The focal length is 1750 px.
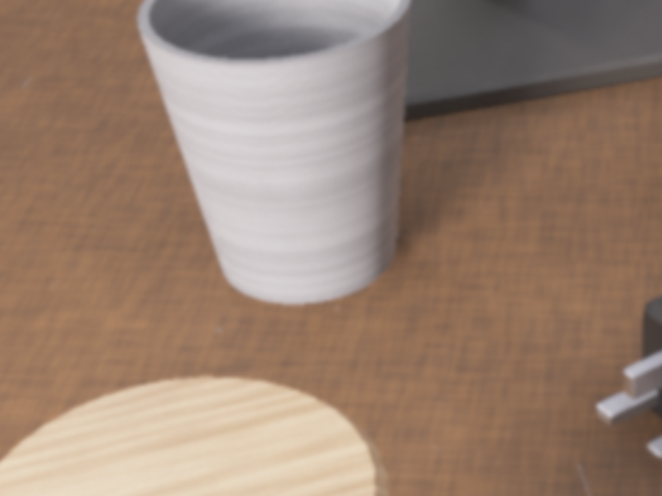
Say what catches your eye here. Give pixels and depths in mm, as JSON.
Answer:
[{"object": "cup", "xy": [289, 123], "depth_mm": 509}]

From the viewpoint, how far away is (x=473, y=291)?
21.59 inches

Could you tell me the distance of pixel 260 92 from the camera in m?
0.50

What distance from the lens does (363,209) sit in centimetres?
53.8

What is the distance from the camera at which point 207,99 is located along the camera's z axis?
0.51 m

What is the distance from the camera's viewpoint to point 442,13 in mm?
698
